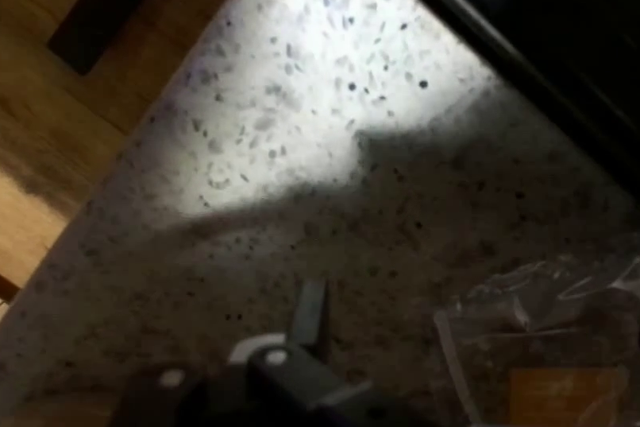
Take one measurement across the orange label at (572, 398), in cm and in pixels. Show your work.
Real span ≈ 3.9 cm
Edge pixels: (507, 398), (619, 398)
Span in pixels = 619 − 507 = 112 px
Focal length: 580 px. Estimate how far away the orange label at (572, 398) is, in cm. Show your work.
Distance = focal length × real span ÷ span in pixels = 580 × 3.9 ÷ 112 = 20.2 cm
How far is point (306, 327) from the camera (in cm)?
12.9
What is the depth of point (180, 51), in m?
0.967
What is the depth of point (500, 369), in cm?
20.4
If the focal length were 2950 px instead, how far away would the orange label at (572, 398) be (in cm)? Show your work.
Distance = focal length × real span ÷ span in pixels = 2950 × 3.9 ÷ 112 = 102.7 cm
